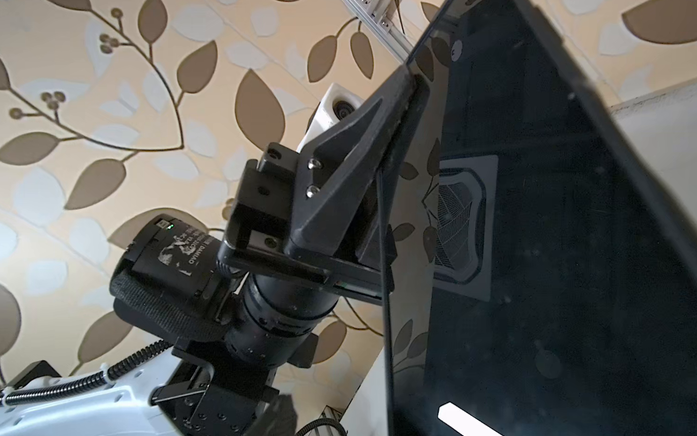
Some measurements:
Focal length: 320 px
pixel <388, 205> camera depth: 12.1 cm
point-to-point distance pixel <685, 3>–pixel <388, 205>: 55.6 cm
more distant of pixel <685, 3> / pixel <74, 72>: pixel <74, 72>
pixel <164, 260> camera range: 20.6 cm
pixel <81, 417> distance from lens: 25.6 cm
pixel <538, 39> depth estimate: 7.4 cm
